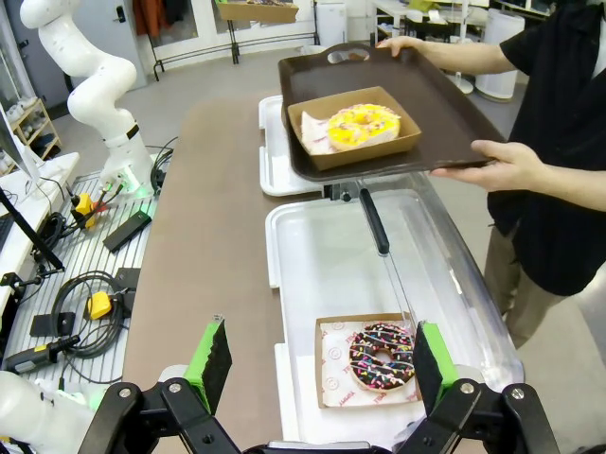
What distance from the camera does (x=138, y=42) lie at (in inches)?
131.04

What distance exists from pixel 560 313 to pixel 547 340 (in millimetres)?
188

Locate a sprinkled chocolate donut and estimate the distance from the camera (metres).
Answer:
(381, 356), 0.420 metres

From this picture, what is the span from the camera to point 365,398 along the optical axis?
1.350 feet

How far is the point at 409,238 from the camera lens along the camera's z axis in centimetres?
59.4

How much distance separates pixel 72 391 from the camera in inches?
21.82

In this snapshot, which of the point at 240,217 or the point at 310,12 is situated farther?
the point at 310,12

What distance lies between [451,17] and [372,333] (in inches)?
118.47

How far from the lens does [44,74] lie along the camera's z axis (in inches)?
127.52

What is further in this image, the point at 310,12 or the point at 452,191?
the point at 310,12

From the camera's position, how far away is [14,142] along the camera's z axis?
29.68 inches

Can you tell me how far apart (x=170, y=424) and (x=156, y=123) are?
3.163 m

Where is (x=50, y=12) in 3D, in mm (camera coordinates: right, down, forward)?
(-628, -549, 546)

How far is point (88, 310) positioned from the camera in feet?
2.303

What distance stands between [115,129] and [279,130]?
471 mm

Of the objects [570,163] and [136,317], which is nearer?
[570,163]

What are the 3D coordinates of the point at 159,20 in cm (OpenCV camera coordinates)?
(-167.4, -248.0, 319.5)

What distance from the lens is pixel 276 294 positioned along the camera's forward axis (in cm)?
54.8
